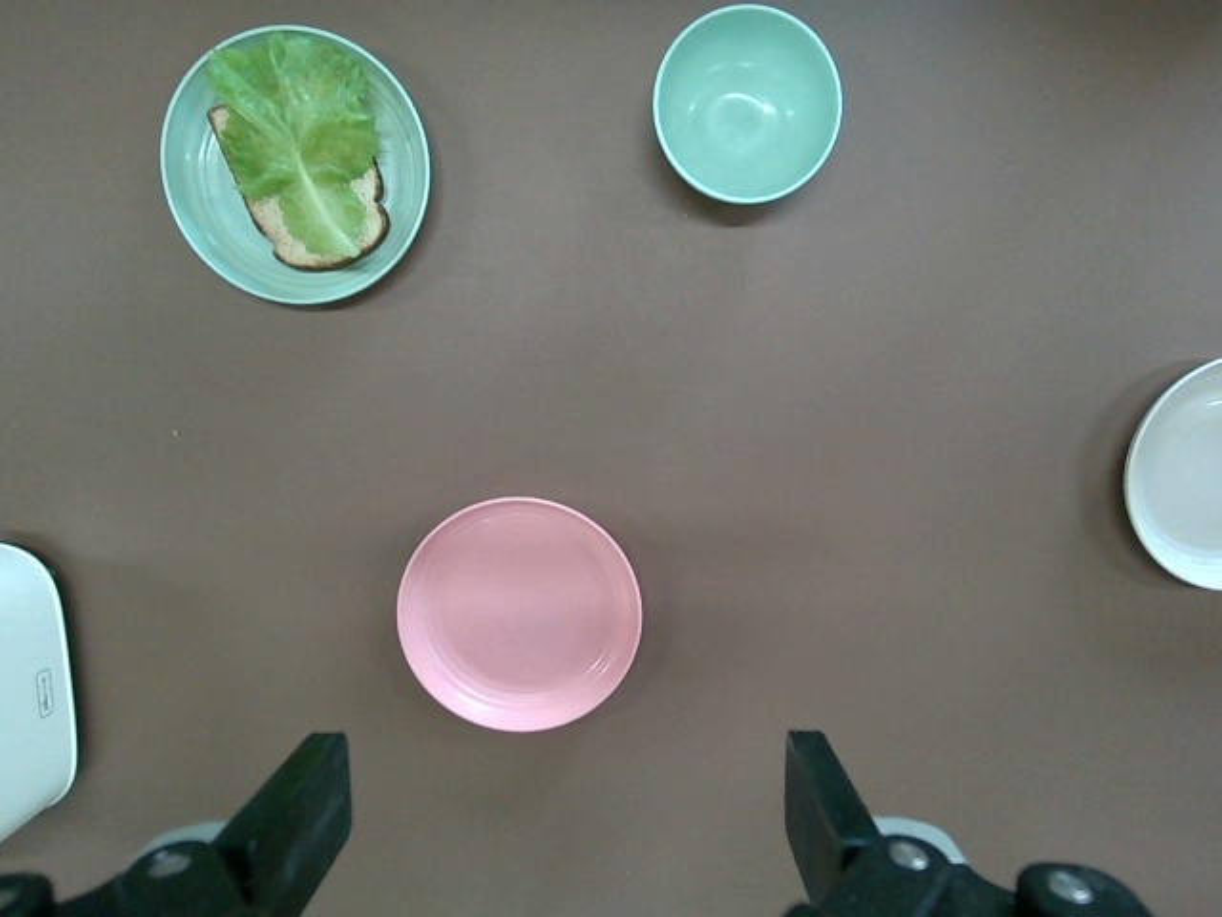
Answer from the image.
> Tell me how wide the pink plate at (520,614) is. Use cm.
Just about 20.0 cm.
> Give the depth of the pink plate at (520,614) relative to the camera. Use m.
0.623 m from the camera.
